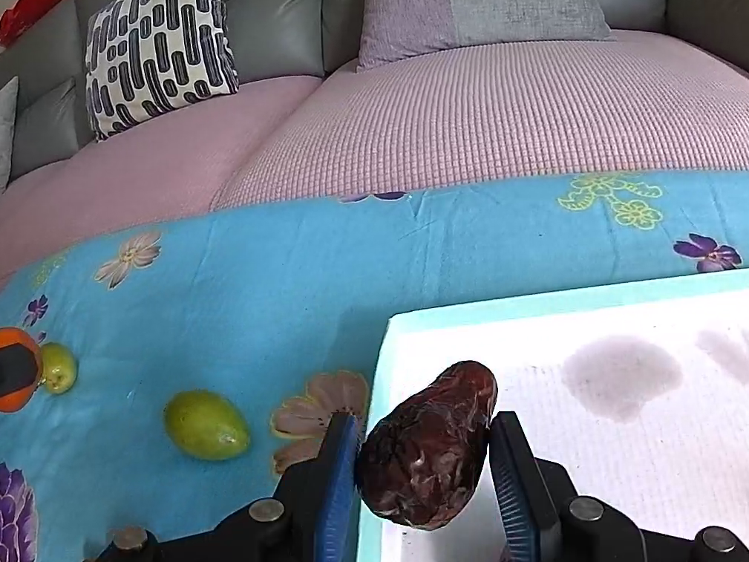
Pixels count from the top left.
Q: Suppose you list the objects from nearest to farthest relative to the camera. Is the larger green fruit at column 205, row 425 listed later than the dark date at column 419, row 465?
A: yes
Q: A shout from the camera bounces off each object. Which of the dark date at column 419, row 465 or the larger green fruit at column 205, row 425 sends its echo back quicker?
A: the dark date
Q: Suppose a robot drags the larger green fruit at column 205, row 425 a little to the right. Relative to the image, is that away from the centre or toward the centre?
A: toward the centre
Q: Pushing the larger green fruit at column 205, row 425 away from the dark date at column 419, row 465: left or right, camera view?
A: left
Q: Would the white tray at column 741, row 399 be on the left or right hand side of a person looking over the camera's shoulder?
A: right
